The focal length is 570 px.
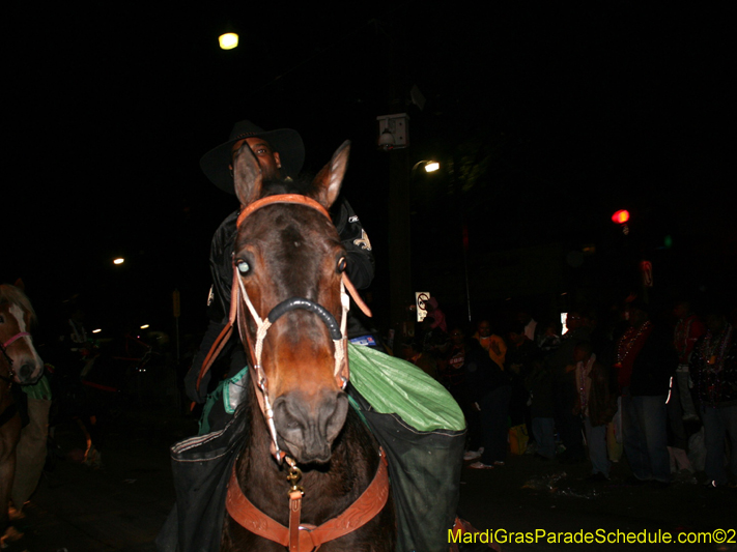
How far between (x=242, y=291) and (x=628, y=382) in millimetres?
6811

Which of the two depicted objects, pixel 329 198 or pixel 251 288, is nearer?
pixel 251 288

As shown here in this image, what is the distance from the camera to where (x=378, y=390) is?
288 centimetres

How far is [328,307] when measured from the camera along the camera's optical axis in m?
2.17

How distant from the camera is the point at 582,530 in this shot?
229 inches

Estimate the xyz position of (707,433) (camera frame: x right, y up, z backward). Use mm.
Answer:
(4165, -1937, -7027)

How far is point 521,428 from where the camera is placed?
32.1 feet

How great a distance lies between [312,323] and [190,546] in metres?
1.42

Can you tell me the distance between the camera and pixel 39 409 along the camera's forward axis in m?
6.50

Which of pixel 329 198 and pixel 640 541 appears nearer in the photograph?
pixel 329 198

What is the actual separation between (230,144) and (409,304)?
7034 millimetres

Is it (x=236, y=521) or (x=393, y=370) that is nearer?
(x=236, y=521)

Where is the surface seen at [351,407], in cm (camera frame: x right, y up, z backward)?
(-8, -64, -278)

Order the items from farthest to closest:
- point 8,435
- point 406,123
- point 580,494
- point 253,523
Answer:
point 406,123 > point 580,494 > point 8,435 > point 253,523

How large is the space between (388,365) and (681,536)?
4.42 m

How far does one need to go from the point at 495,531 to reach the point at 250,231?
15.8 feet

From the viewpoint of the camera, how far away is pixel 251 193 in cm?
257

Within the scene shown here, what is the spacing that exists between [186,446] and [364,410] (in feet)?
2.80

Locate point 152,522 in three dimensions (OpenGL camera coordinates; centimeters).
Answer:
(-249, -284, -653)

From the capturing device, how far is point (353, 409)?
2.79 metres

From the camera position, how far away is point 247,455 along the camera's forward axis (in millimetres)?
2540

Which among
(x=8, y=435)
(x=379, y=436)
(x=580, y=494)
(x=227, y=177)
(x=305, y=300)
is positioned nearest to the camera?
(x=305, y=300)

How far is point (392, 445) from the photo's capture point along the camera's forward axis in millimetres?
2740
